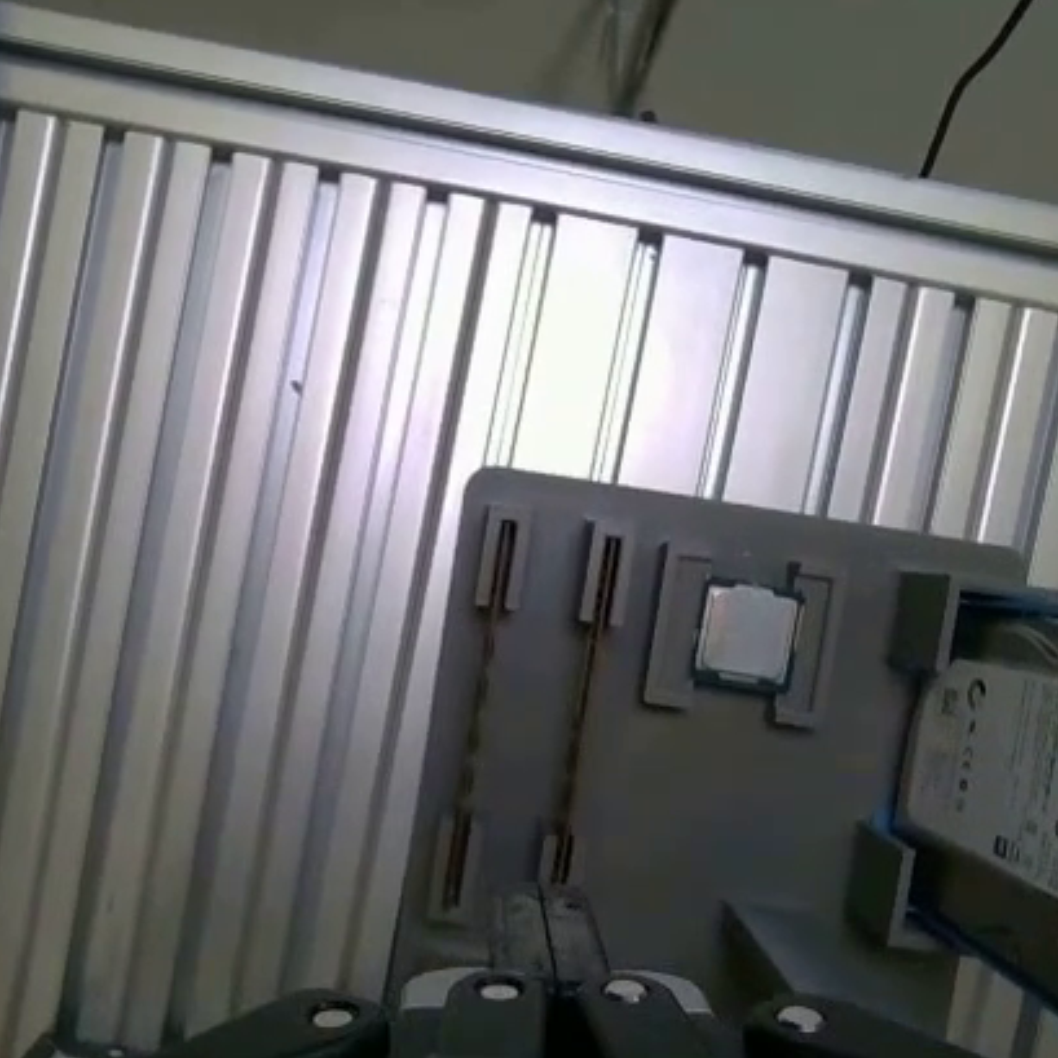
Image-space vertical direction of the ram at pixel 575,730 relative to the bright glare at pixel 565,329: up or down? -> down
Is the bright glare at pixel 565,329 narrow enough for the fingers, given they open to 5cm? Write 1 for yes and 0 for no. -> 1
